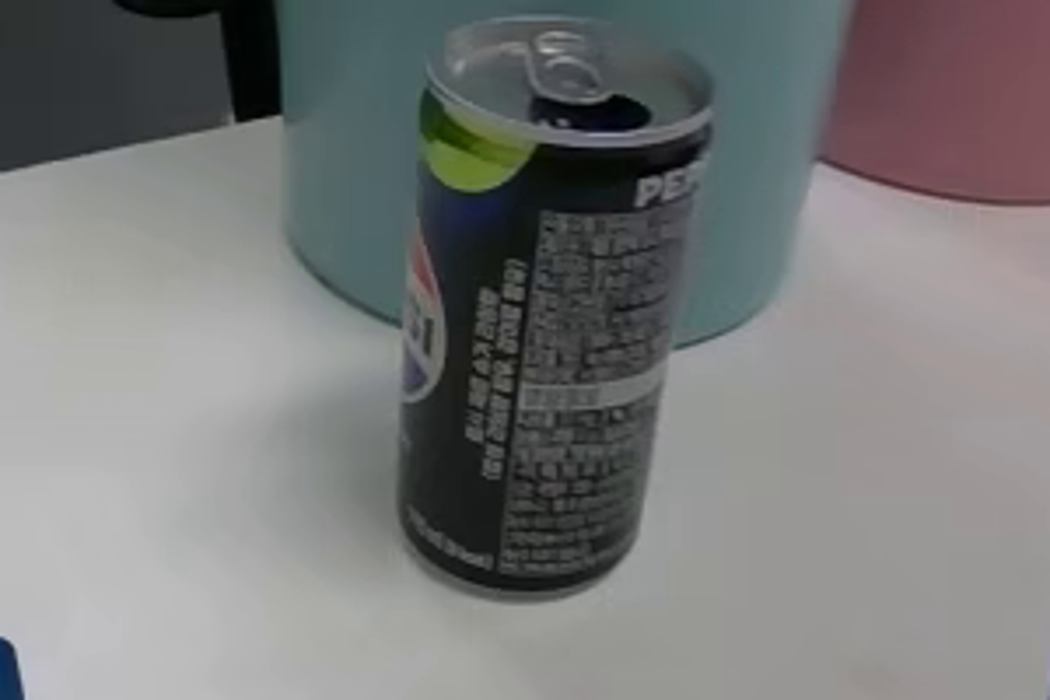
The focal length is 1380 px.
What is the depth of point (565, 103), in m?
0.240
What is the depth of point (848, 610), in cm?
28.0
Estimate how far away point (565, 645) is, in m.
0.264
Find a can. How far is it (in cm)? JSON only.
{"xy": [554, 197], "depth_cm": 22.8}
